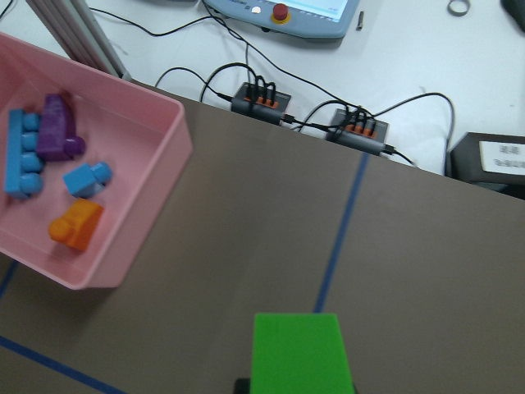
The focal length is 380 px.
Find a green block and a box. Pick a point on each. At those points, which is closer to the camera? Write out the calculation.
Green block: pixel (297, 352), depth: about 13.2 cm
Box: pixel (138, 210), depth: about 45.1 cm
Comparison: 13.2 < 45.1
Closer: green block
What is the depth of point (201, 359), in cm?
45.9
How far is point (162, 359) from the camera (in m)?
0.461
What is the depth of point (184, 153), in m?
0.519
